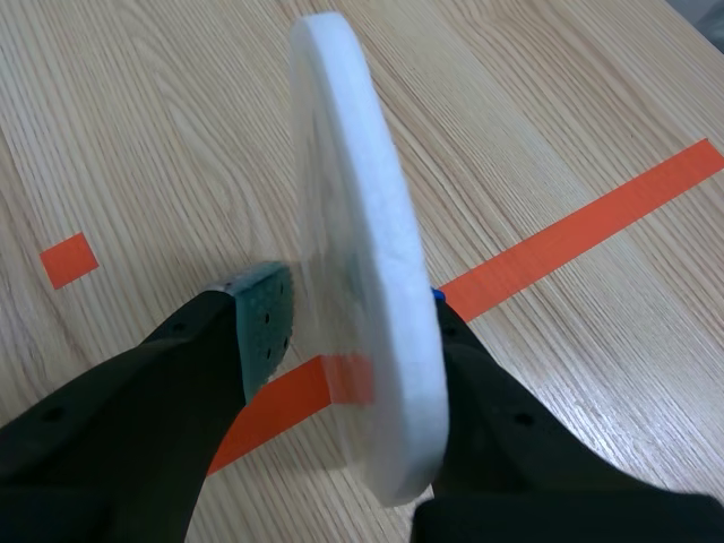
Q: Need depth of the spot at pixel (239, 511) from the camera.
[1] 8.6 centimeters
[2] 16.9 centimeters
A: 2
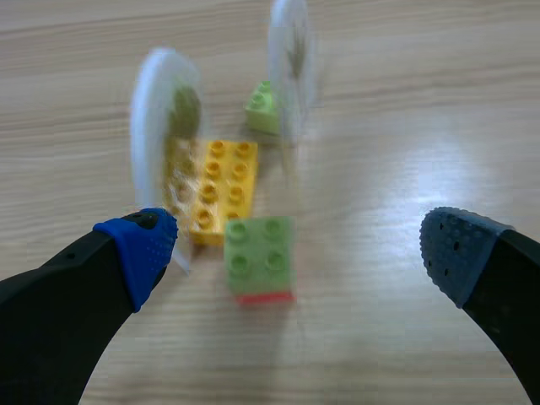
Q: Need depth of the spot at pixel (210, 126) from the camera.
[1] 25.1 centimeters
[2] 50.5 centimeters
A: 1
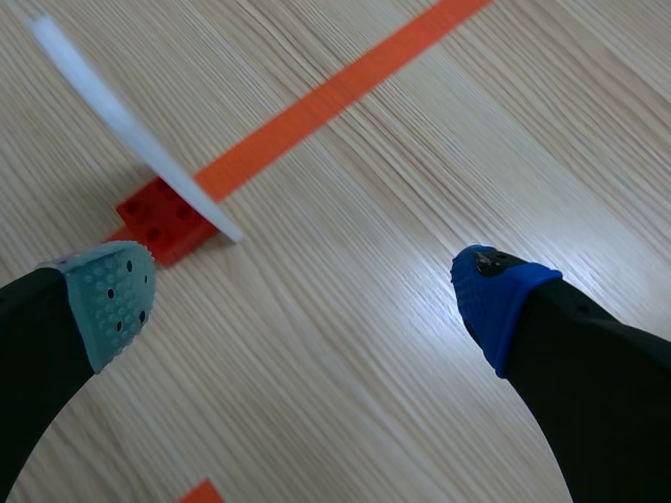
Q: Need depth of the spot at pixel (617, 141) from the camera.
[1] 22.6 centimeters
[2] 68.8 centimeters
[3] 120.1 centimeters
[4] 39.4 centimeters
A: 1
